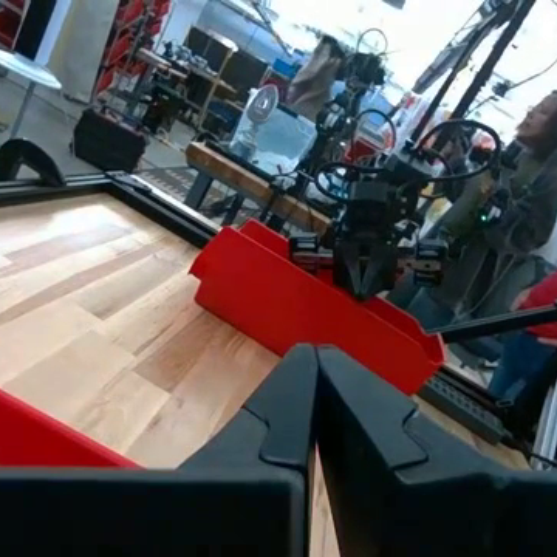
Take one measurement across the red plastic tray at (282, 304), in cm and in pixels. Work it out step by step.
True span ≈ 28.1 cm
Edge pixels: (204, 248), (421, 383)
Span in pixels = √((421 − 204)² + (383 − 248)²) = 256 px
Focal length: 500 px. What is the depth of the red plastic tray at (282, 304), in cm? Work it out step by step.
Distance = focal length × true span ÷ span in pixels = 500 × 28.1 ÷ 256 = 54.9 cm
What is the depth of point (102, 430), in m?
0.34
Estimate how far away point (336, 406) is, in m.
0.08
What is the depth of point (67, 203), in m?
0.66
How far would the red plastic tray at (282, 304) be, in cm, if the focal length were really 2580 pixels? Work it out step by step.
Distance = focal length × true span ÷ span in pixels = 2580 × 28.1 ÷ 256 = 283.2 cm
